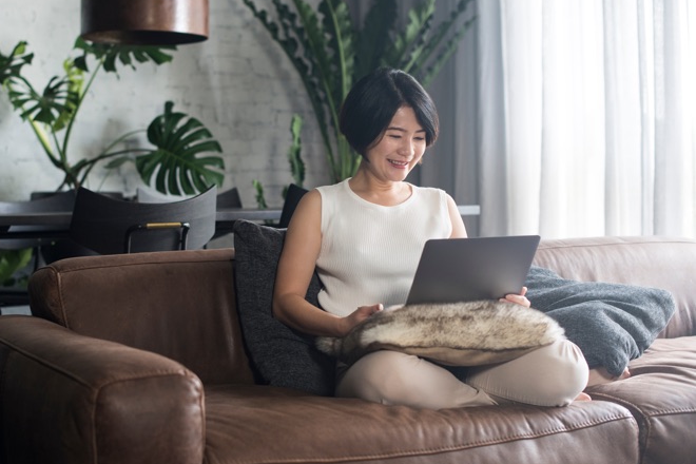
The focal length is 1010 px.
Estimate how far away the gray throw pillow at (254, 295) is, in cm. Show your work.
Edge pixels: (238, 221), (304, 393)
Real size ≈ 40.6 cm
Size in the image = √((304 - 238)² + (393 - 221)²) = 184 px
Depth = focal length · real size / size in the image = 1010 · 40.6 / 184 = 222.9 cm
